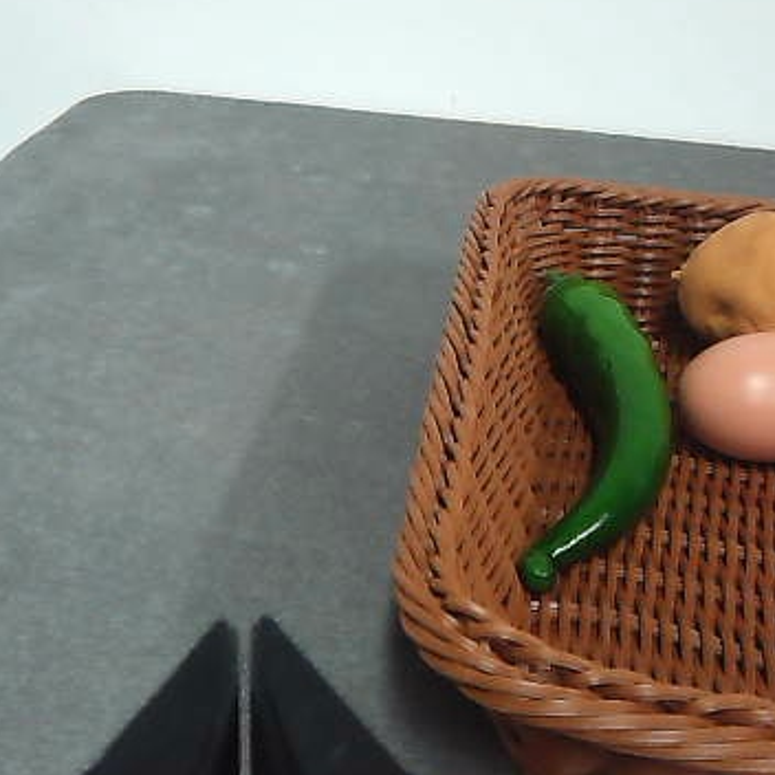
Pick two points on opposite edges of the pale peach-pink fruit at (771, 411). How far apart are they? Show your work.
Actual span: about 4.4 cm
Edge pixels: (771, 333), (771, 461)
Apparent span = 461 - 333 = 128 px
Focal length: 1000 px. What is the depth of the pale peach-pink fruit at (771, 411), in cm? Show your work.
Depth = focal length * actual span / apparent span = 1000 * 4.4 / 128 = 34.4 cm
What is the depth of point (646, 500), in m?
0.303
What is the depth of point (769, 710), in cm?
19.1
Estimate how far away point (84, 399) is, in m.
0.382
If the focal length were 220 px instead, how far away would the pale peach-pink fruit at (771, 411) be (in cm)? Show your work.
Depth = focal length * actual span / apparent span = 220 * 4.4 / 128 = 7.6 cm
